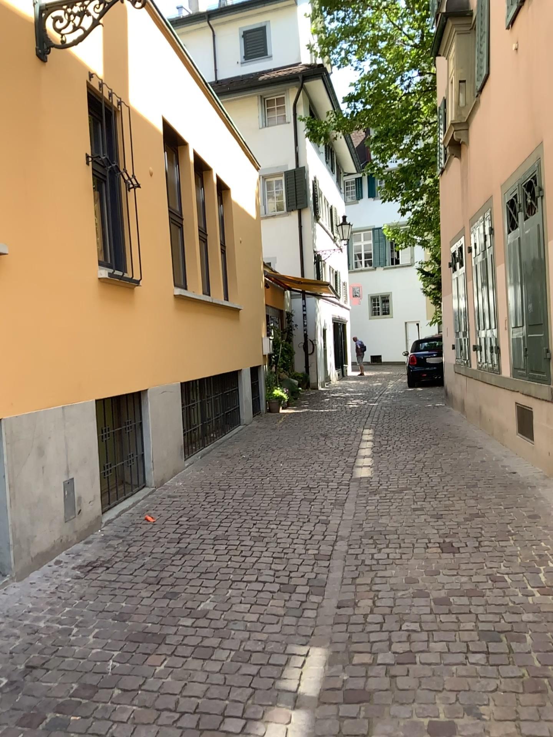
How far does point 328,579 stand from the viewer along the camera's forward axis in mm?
3758

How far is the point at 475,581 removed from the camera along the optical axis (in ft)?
11.6

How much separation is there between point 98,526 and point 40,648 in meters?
1.85

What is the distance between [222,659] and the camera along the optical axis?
9.36 ft

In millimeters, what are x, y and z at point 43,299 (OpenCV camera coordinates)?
(-1636, -467, 4281)

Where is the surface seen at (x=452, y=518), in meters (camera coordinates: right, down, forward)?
(1.34, 1.16, 4.70)

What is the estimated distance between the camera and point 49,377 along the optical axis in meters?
4.31

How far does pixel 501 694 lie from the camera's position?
2455 mm

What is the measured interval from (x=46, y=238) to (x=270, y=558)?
273 centimetres

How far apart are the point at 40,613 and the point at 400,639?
194 centimetres

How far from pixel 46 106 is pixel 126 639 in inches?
145

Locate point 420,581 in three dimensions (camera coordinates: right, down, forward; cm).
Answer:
(84, 126, 359)

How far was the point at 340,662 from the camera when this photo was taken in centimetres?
279

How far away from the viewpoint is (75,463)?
461 centimetres

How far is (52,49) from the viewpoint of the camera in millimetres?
4512

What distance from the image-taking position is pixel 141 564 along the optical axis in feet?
13.3
